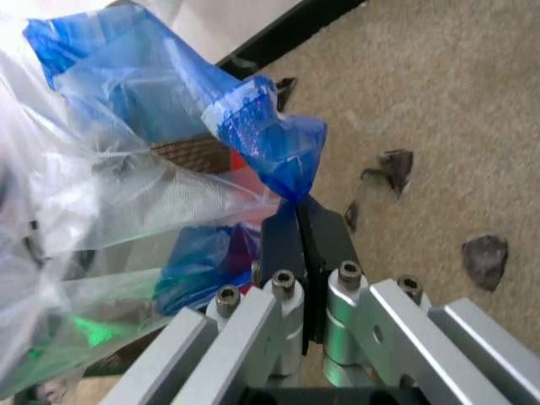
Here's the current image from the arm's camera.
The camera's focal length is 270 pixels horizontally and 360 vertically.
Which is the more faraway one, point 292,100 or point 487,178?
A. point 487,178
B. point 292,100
B. point 292,100
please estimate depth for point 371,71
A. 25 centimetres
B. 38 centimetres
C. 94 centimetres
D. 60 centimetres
B. 38 centimetres
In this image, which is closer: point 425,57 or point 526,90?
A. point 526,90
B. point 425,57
A. point 526,90
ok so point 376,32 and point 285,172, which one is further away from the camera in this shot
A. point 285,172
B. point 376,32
B. point 376,32
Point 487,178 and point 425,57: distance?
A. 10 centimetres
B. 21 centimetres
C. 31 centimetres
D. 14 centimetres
D. 14 centimetres
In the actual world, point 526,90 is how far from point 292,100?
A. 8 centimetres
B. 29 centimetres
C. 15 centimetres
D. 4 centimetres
B. 29 centimetres
